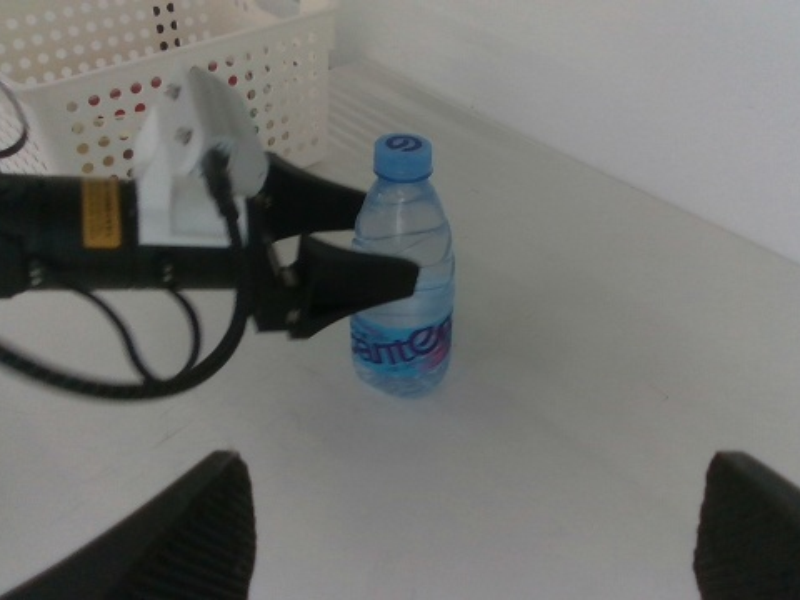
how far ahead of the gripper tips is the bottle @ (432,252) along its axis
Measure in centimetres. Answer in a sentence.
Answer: Counting only the direction the gripper points, the bottle @ (432,252) is ahead of the jaw tips by 29.7 centimetres.
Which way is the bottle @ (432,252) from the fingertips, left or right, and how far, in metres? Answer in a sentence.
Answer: Seen from the wrist camera, the bottle @ (432,252) is offset from the fingertips by 0.013 metres to the left.
